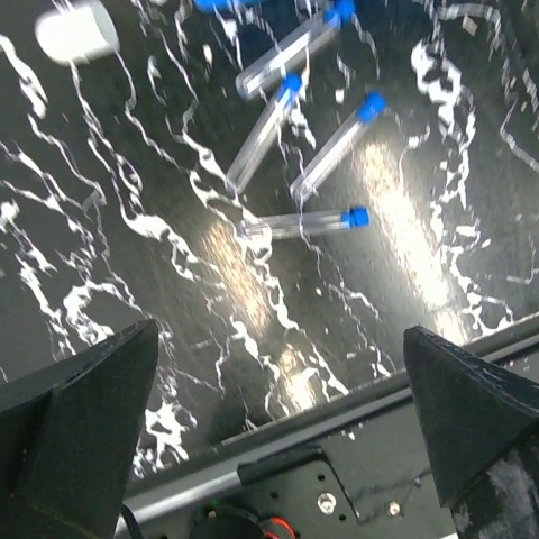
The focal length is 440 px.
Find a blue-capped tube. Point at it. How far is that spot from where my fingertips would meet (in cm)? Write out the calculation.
Where the fingertips would meet: at (282, 330), depth ≈ 14.9 cm
Blue-capped tube: at (317, 33), depth ≈ 27.7 cm
Ahead = object depth − fingertip depth = 27.7 − 14.9 = 12.8 cm
Right of the fingertips ≈ 2.1 cm
Down from the fingertips ≈ -17.3 cm
Distance = √(ahead² + right² + down²) = √(12.8² + 2.1² + (-17.3)²) = 21.6 cm
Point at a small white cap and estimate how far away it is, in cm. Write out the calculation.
Location: (78, 34)
Opposite edges: (41, 45), (111, 22)
Size in the image = √((111 − 41)² + (45 − 22)²) = 74 px
True size ≈ 4.5 cm
Depth = focal length × true size ÷ size in the image = 440 × 4.5 ÷ 74 = 26.8 cm
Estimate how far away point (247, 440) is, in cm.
34.3
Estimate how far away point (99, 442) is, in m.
0.098
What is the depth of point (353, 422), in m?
0.335
